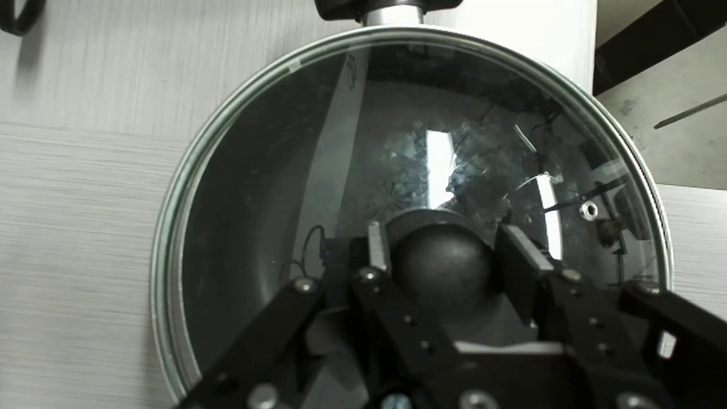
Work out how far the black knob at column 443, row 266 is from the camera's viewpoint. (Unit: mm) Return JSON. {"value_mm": 159}
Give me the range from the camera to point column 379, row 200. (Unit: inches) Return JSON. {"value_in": 8.1}
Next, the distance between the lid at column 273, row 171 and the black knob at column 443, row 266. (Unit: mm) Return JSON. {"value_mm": 100}
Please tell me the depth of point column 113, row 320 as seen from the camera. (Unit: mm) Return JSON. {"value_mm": 309}
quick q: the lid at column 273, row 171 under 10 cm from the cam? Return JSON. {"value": false}
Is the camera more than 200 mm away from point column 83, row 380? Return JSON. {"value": true}
